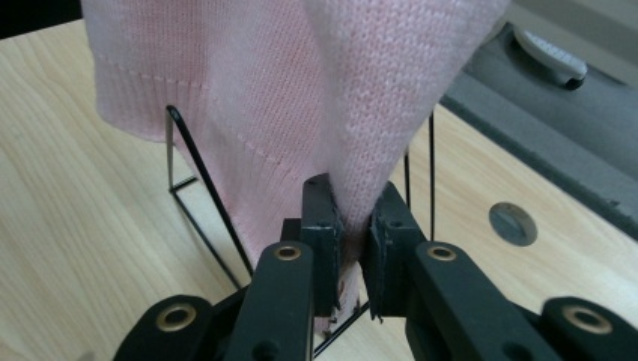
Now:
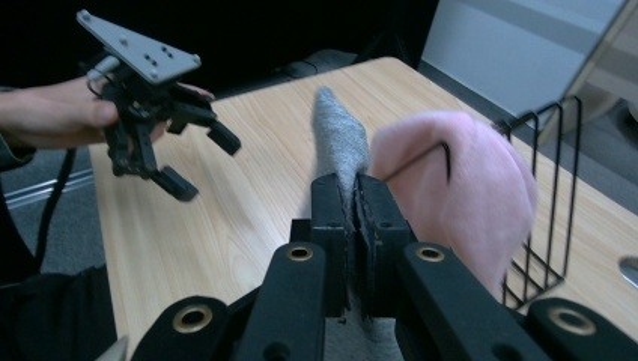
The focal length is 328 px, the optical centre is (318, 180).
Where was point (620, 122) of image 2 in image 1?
[507, 45]
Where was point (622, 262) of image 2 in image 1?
[492, 211]
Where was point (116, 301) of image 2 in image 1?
out of view
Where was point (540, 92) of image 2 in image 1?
hidden
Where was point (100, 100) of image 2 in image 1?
out of view
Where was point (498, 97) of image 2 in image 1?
hidden
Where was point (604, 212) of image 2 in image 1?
[478, 154]
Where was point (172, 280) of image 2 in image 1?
out of view
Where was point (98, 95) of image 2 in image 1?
out of view
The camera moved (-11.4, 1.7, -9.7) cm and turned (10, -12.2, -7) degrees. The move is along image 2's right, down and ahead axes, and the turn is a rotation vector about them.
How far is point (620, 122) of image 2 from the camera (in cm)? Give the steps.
In image 1: (507, 45)
Lens distortion: small
Corrected for the turn = (507, 45) rotated by (-10, 12.2, 7) degrees = (615, 122)
Disparity in x = 615 - 620 = -5 px, too small to triangulate
Depth ≈ 155.4 cm
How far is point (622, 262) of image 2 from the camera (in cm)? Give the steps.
In image 1: (492, 211)
Lens distortion: small
Corrected for the turn = (492, 211) rotated by (-10, 12.2, 7) degrees = (595, 311)
Disparity in y = 311 - 262 = 49 px
Pixels from centre = 311 - 180 = 131 px
Depth = (focal length * move down - pixels from centre * move ahead) / disparity = (328 * 1.7 - 131 * (-9.7)) / 49 = (557.6 - (-1270.7)) / 49 = 1828.3 / 49 = 37.3 cm
